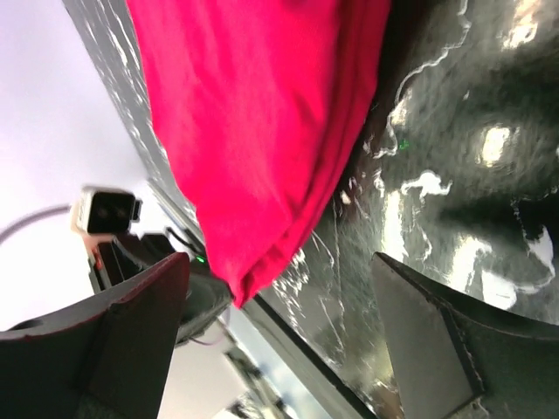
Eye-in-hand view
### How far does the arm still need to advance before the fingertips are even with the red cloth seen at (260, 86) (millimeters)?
In the pointing direction, the distance still to close between the jaws and the red cloth seen at (260, 86) is 32 mm.

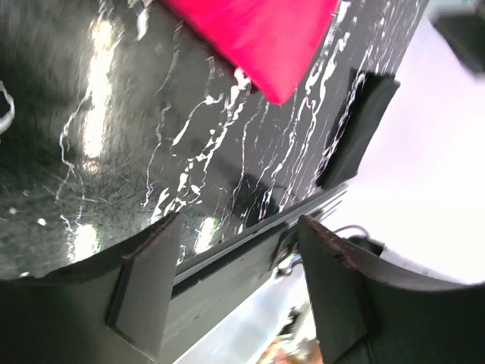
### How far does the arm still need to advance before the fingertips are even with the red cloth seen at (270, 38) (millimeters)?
In the pointing direction, the distance still to close between the jaws and the red cloth seen at (270, 38) is 97 mm.

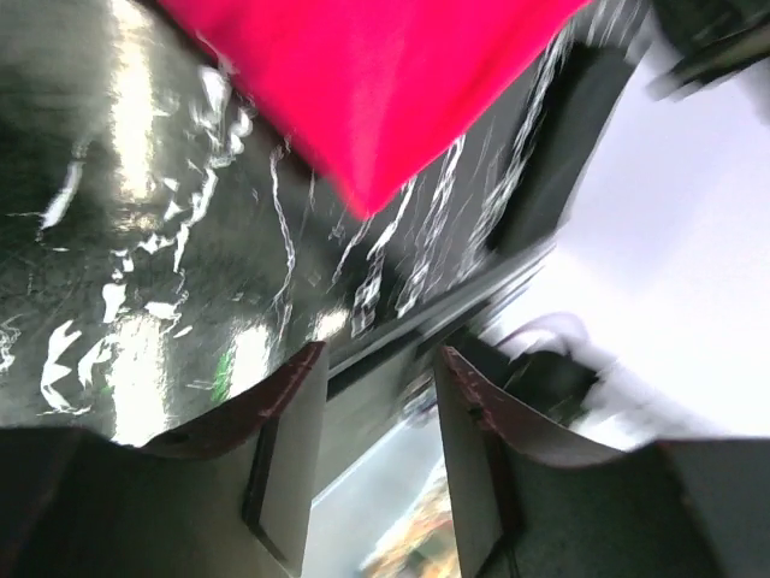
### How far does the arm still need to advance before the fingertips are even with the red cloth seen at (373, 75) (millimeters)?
In the pointing direction, the distance still to close between the jaws and the red cloth seen at (373, 75) is 70 mm.

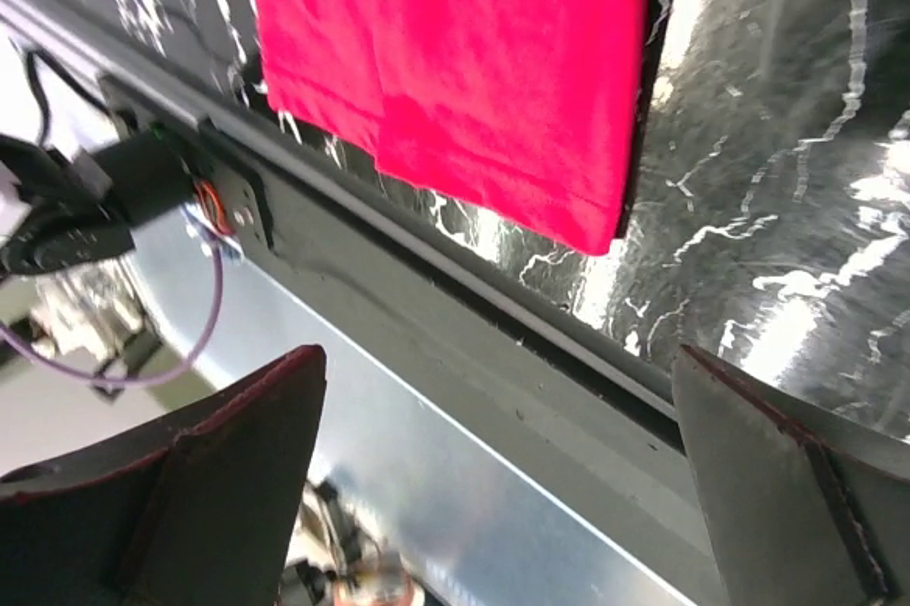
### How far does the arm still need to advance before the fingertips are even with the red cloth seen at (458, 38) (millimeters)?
In the pointing direction, the distance still to close between the jaws and the red cloth seen at (458, 38) is 136 mm.

